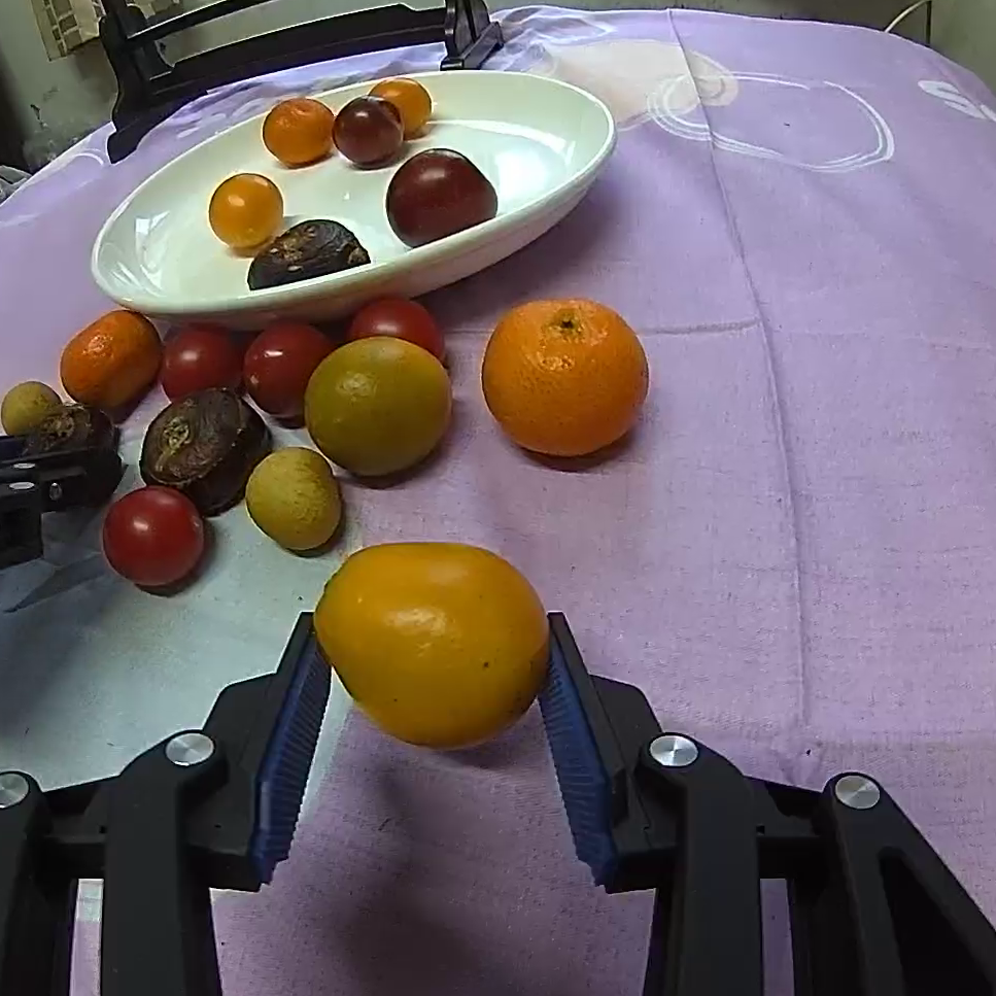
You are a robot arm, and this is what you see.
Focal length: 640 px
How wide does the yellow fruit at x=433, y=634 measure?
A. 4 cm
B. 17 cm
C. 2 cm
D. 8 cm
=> A
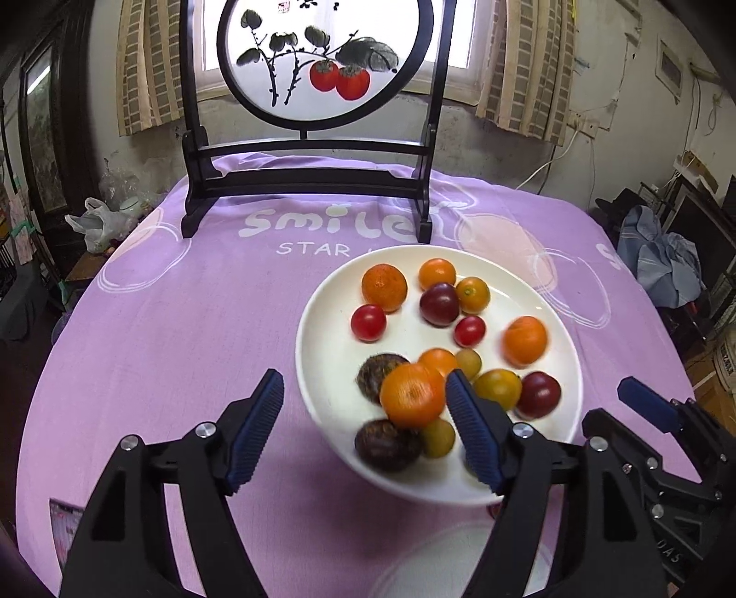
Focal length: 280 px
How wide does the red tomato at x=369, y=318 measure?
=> 3 cm.
